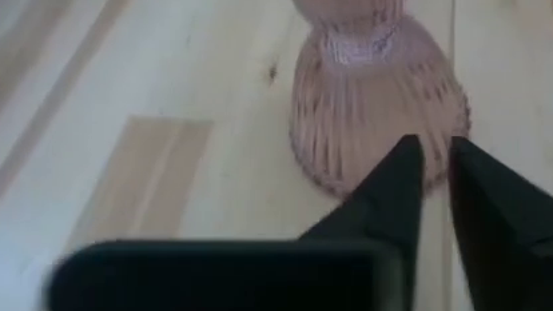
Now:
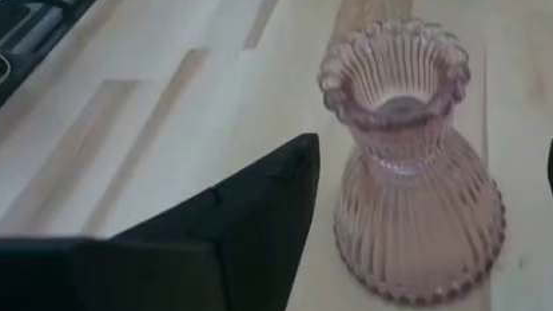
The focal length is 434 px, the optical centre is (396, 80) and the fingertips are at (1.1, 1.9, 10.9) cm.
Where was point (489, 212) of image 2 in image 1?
[454, 113]
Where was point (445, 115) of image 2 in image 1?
out of view
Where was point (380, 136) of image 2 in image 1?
out of view
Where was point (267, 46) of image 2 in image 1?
out of view
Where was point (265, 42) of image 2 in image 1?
out of view
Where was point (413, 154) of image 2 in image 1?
[364, 26]
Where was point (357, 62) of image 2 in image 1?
out of view
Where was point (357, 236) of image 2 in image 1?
[312, 138]
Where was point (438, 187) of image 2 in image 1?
[397, 78]
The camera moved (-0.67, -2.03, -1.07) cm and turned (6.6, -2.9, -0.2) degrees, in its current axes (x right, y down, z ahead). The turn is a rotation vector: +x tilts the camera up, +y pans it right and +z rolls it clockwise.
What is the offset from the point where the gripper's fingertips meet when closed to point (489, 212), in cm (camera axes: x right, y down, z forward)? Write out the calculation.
Match in image 1: (454, 113)
Lens distortion: small
With the camera's turn undone = (454, 113) rotated by (-6.6, 2.9, 0.2) degrees = (477, 165)
Parallax in y = 165 - 212 = -47 px
Pixels from centre = 165 - 80 = 85 px
Depth = (focal length × move down - pixels from centre × move ahead) / parallax = (434 × (-2.03) - 85 × (-1.07)) / (-47) = (-881.02 - (-90.95)) / (-47) = -790.07 / (-47) = 16.8 cm
Right of the camera = (x - centre x) × depth / focal length = (489 - 396) × 16.8 / 434 = 3.6 cm
Down from the camera = (y - centre y) × depth / focal length = (212 - 80) × 16.8 / 434 = 5.1 cm
From the fingertips = (right, down, depth) - fingertips = (3.6, 5.1, 16.8) - (1.1, 1.9, 10.9) = (2.5, 3.2, 5.9) cm
If I closed now, would that point be between the fingertips? no
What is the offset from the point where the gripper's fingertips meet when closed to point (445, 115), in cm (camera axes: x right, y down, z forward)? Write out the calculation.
Match in image 1: out of view, so can't triangulate
Depth ≈ 10.5 cm
Right of the camera = (x - centre x) × depth / focal length = (445 - 396) × 10.5 / 434 = 1.2 cm
Down from the camera = (y - centre y) × depth / focal length = (115 - 80) × 10.5 / 434 = 0.8 cm
From the fingertips = (right, down, depth) - fingertips = (1.2, 0.8, 10.5) - (1.1, 1.9, 10.9) = (0.1, -1.1, -0.4) cm
If I closed now, would that point be between the fingertips? maybe
